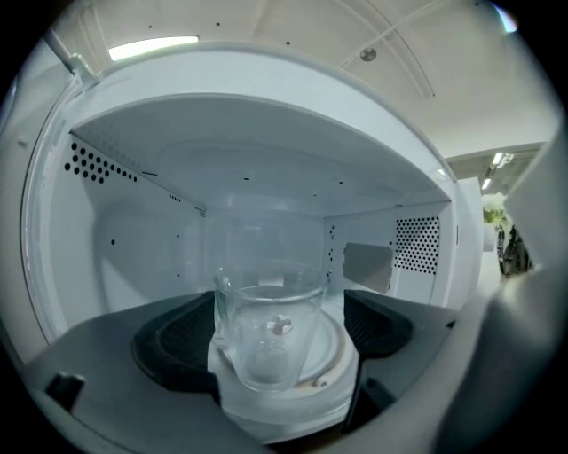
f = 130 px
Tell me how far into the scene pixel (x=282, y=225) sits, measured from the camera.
30.4 cm
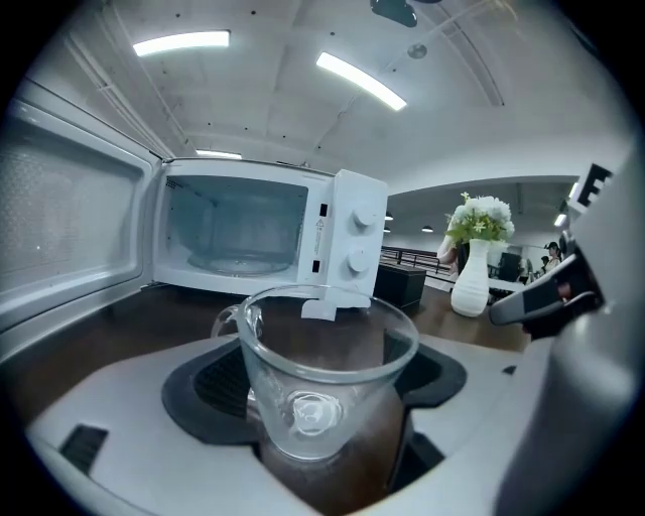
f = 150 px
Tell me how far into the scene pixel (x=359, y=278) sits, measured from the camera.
26.3 cm
